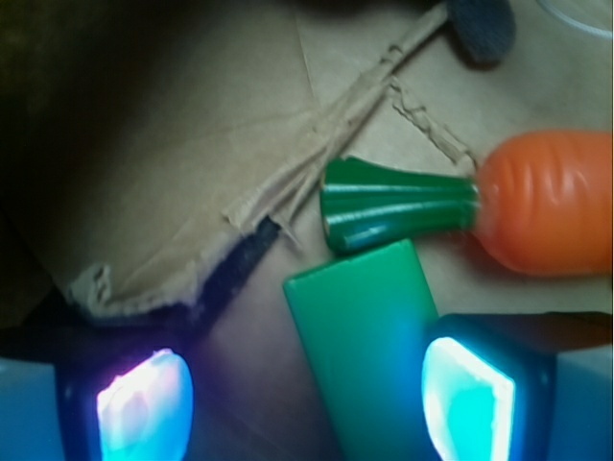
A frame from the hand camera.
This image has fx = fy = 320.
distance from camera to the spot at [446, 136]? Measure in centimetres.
About 8.0 centimetres.
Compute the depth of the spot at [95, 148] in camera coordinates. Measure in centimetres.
About 9.0 centimetres.
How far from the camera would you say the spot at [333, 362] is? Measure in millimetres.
About 66 millimetres.
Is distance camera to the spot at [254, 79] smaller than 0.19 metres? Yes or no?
Yes.
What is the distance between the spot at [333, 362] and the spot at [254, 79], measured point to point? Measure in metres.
About 0.075 metres.
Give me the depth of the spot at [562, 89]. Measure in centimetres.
About 7.7 centimetres.
